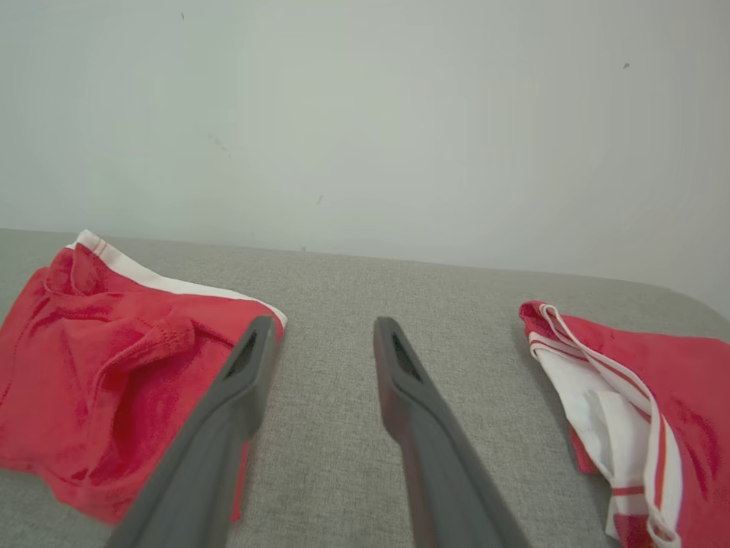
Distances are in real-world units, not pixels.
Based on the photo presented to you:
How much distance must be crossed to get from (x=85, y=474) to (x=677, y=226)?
705mm

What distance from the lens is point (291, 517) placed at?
17.7 centimetres

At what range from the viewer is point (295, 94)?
0.498m

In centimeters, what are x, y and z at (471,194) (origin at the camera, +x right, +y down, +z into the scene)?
(15.2, -11.4, 55.2)

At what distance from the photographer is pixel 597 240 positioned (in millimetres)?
573

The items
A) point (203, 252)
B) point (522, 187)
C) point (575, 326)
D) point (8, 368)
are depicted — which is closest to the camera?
point (8, 368)

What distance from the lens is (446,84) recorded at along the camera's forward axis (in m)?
0.478

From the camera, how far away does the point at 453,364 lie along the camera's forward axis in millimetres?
265

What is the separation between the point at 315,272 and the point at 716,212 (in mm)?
561

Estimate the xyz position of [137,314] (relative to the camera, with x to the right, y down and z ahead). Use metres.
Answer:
(-0.133, 0.024, 0.208)

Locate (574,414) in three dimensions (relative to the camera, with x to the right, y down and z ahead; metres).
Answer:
(0.118, 0.079, 0.222)

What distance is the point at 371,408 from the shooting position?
0.228m

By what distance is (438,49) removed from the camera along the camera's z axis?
0.458m

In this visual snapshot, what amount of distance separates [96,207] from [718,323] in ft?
2.780

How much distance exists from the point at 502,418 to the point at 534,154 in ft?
1.314

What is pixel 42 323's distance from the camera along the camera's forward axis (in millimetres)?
196

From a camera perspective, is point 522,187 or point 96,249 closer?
point 96,249

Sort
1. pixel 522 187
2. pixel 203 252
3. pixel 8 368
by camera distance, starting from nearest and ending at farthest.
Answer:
pixel 8 368 < pixel 203 252 < pixel 522 187

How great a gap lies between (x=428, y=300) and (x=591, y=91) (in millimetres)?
355

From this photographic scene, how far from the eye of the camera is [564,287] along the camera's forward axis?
37.0 cm

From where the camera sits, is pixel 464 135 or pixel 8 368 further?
pixel 464 135

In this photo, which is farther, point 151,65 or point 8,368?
point 151,65

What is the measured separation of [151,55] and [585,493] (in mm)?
646
